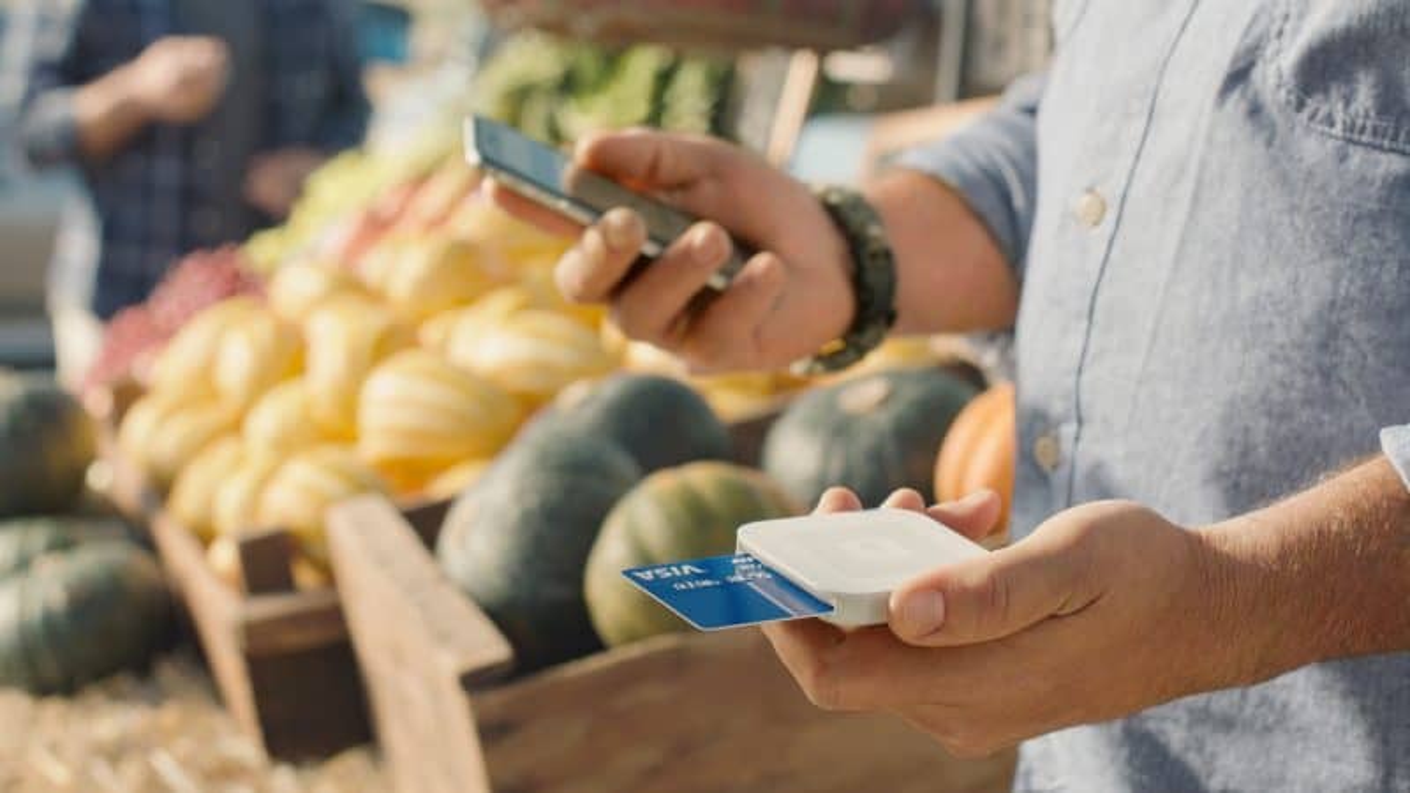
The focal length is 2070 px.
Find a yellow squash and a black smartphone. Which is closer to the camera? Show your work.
Yellow squash: at (534, 355), depth ≈ 144.8 cm
Black smartphone: at (578, 191), depth ≈ 95.7 cm
Depths: 95.7 < 144.8
Answer: black smartphone
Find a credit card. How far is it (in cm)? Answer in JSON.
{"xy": [725, 592], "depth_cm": 71.9}
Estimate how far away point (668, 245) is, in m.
0.967
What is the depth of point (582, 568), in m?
1.186
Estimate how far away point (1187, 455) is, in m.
0.847
